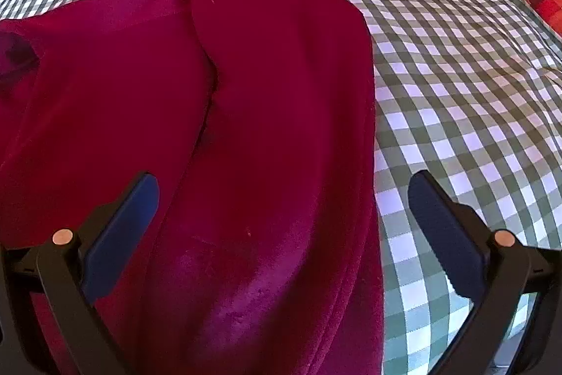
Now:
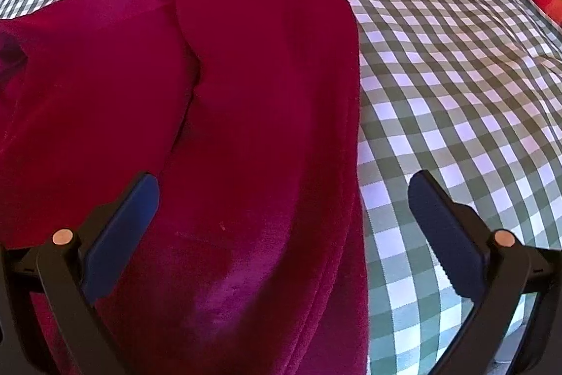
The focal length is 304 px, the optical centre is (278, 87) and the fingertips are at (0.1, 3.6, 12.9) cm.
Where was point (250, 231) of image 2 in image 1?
[271, 237]
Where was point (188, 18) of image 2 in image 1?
[203, 24]
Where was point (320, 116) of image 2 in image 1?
[336, 125]
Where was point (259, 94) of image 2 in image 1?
[276, 103]
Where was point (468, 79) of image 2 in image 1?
[475, 90]
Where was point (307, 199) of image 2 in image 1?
[325, 205]
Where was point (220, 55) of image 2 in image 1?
[237, 62]
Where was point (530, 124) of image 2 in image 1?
[534, 134]
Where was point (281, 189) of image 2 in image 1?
[300, 195]
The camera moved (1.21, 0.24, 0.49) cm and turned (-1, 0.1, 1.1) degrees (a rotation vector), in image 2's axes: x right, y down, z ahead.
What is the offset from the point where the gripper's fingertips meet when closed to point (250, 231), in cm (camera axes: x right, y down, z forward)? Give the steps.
Match in image 1: (271, 237)
Lens distortion: too large to triangulate
Estimated depth ~ 14.1 cm
Right of the camera ~ -1.4 cm
Down from the camera ~ 7.3 cm
From the fingertips = (right, down, depth) - fingertips = (-1.4, 7.3, 14.1) - (0.1, 3.6, 12.9) = (-1.5, 3.7, 1.2) cm
Would closing now pinch that exact spot? no
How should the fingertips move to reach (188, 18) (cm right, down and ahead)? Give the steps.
Match in image 1: (203, 24)
Lens distortion: too large to triangulate
Estimated depth ~ 24.9 cm
Right of the camera ~ -7.8 cm
Down from the camera ~ -6.0 cm
From the fingertips = (right, down, depth) - fingertips = (-7.8, -6.0, 24.9) - (0.1, 3.6, 12.9) = (-7.9, -9.6, 12.0) cm
Would closing now pinch that exact spot? no
